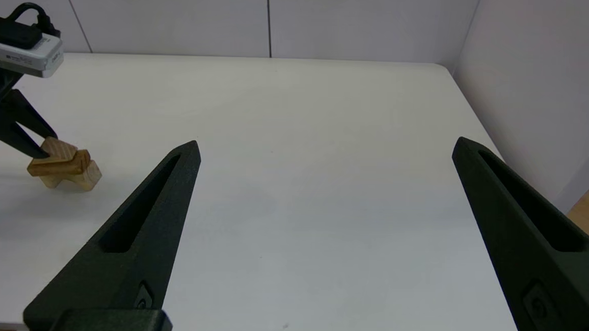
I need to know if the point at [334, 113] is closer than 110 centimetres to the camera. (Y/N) Y
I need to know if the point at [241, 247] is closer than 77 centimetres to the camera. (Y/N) Y
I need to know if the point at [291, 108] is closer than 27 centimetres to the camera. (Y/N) N
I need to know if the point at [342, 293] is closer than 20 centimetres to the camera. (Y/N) N
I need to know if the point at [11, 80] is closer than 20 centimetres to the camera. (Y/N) N
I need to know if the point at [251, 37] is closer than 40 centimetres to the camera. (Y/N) N
